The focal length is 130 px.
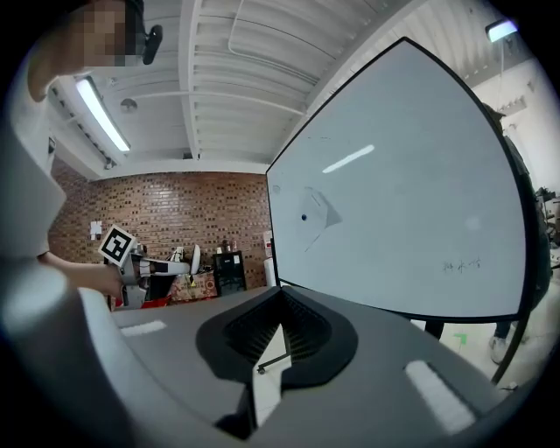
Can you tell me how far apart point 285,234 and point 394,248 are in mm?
616

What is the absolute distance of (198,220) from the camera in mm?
1882

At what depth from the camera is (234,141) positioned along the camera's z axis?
6.429ft

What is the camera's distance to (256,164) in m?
2.413

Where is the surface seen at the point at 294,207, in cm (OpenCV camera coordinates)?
(7.7, -8.5, 75.8)

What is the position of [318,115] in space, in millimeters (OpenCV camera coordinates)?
(184, -521, 530)

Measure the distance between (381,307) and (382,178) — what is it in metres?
0.413

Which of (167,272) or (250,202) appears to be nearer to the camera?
(167,272)

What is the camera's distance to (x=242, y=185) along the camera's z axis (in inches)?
88.87

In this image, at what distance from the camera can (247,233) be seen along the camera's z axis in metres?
2.162

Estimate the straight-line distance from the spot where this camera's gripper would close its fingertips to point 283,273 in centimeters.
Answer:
85.8

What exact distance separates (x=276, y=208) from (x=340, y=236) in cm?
56.6

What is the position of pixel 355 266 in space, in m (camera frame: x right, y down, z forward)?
(0.270, 0.159, 0.429)

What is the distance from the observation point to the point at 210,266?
177.9 cm

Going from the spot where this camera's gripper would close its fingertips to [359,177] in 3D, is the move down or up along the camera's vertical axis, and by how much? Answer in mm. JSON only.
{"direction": "up", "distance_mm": 210}

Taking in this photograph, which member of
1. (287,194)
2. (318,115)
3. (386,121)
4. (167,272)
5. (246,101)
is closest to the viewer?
(167,272)

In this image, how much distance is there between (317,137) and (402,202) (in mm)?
471

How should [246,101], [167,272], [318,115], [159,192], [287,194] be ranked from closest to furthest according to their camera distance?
[167,272]
[318,115]
[287,194]
[246,101]
[159,192]

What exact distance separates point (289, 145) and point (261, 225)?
165.5cm

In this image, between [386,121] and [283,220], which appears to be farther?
[283,220]

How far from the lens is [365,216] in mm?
398

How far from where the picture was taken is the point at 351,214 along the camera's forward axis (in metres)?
0.446

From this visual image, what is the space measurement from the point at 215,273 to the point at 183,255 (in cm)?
55.7

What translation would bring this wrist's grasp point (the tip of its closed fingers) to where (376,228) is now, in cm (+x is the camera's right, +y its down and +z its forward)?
(30.8, -3.3, 25.7)

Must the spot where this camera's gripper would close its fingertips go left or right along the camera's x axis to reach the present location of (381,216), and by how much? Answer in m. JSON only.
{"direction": "right", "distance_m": 0.316}

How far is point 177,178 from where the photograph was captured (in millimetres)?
1818
